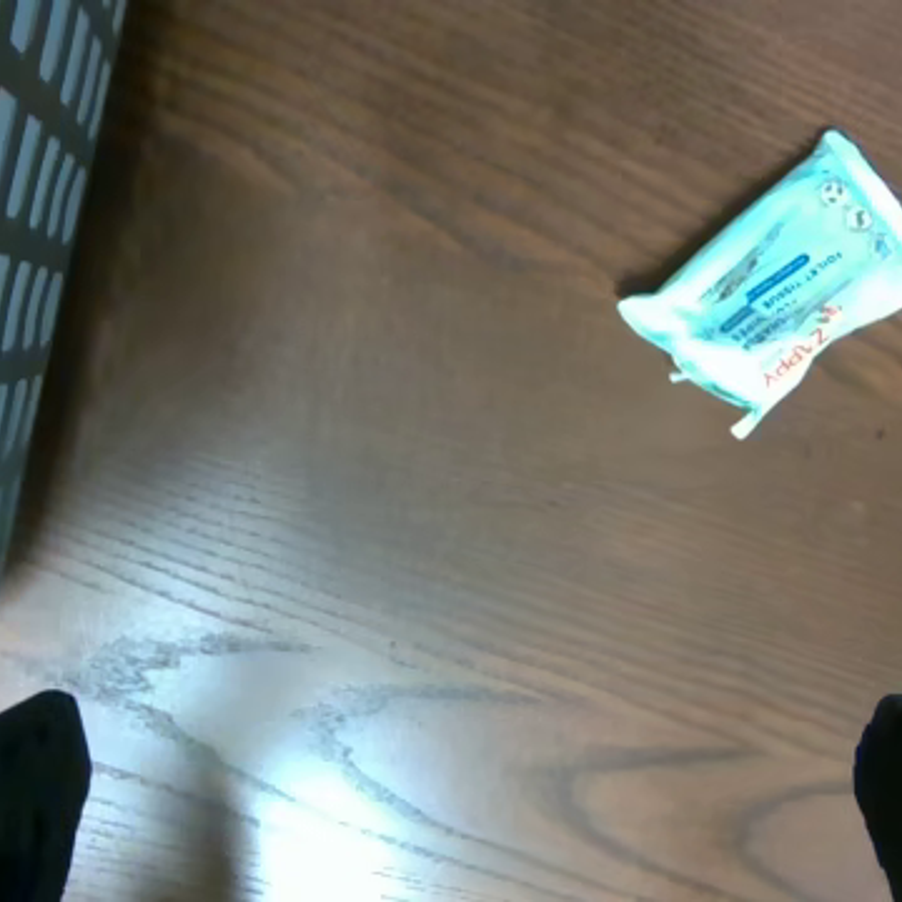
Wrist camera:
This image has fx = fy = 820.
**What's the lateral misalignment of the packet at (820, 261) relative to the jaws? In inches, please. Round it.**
Right: 6 in

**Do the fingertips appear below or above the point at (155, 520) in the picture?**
Below

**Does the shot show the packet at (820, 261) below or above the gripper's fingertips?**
Above

